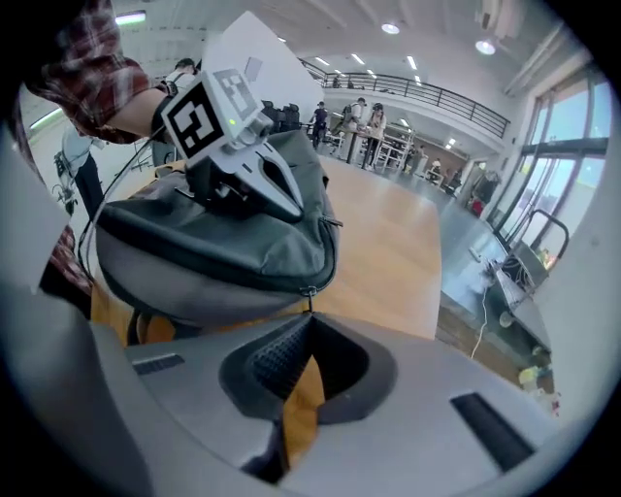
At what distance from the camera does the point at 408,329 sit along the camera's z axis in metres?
0.134

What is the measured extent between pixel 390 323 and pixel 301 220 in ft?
0.550

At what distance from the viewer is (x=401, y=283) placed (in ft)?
0.607

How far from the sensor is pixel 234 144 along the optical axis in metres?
0.115

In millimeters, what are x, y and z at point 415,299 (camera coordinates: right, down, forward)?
(137, 74, 165)

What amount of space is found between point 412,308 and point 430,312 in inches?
1.08

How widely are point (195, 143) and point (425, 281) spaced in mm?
334

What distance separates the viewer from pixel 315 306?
0.153 meters

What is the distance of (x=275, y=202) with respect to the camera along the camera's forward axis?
0.545 feet

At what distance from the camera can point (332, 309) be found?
151mm

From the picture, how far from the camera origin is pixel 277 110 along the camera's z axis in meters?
2.725

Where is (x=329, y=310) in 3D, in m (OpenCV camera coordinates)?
(0.018, 0.072, 0.151)

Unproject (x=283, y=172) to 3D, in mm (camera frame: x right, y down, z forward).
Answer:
(-41, -99, 189)

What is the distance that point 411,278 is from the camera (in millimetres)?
195

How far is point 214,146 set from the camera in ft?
0.330

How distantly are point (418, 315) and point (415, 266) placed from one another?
98 millimetres
